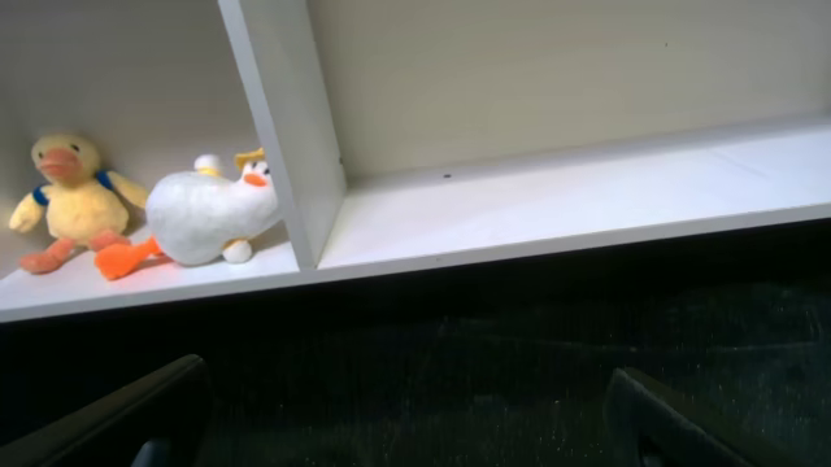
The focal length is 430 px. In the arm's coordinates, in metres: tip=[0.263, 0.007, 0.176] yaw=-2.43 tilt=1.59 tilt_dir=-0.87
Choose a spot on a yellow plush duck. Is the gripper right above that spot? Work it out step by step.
Yellow plush duck: pixel (79, 201)
Spot straight below the gripper: below the image
Error right in the image ≈ -0.329 m
Error up in the image ≈ 0.290 m
Image right, in the arm's axes = (cos(yaw), sin(yaw)) = (cos(-2.43), sin(-2.43)) = (-0.757, -0.653)
Image up, in the arm's axes = (-sin(yaw), cos(yaw)) = (0.653, -0.757)
Move = error right · image right + error up · image up = -0.329 · (-0.757, -0.653) + 0.290 · (0.653, -0.757) = (0.438, -0.005) m
Target = tip + move = (0.263, 0.007) + (0.438, -0.005) = (0.701, 0.002) m
Distance to move = √(0.438² + (-0.005)²) = 0.438 m
Lined up (within 0.02 m)? 0.438 ≥ 0.02, so no
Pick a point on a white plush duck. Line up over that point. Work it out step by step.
White plush duck: pixel (212, 212)
Spot straight below the gripper: below the image
Error right in the image ≈ -0.167 m
Error up in the image ≈ 0.223 m
Image right, in the arm's axes = (cos(yaw), sin(yaw)) = (cos(-2.43), sin(-2.43)) = (-0.757, -0.653)
Image up, in the arm's axes = (-sin(yaw), cos(yaw)) = (0.653, -0.757)
Move = error right · image right + error up · image up = -0.167 · (-0.757, -0.653) + 0.223 · (0.653, -0.757) = (0.272, -0.060) m
Target = tip + move = (0.263, 0.007) + (0.272, -0.060) = (0.535, -0.053) m
Distance to move = √(0.272² + (-0.060)²) = 0.279 m
Lined up before moving (within 0.02 m)? 0.279 ≥ 0.02, so no
